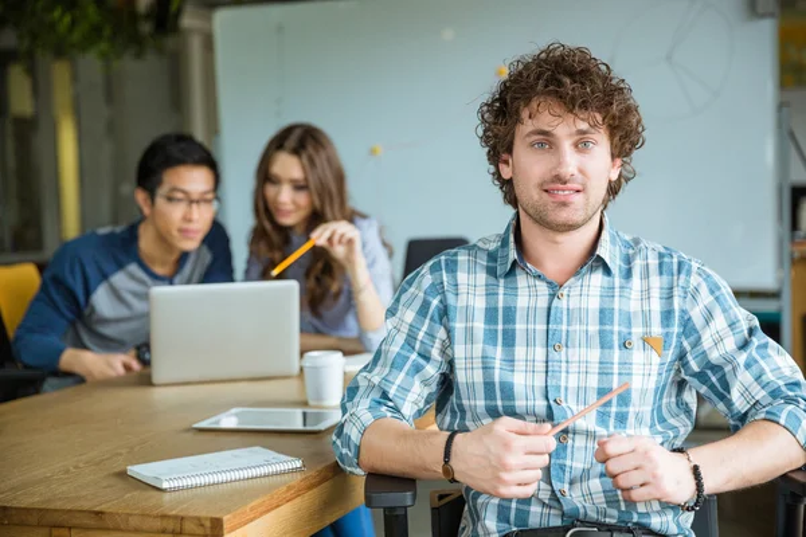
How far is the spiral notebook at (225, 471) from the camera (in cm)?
157.5
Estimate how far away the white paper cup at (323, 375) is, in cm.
211.5
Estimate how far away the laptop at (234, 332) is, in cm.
241.0
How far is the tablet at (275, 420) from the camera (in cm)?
196.3
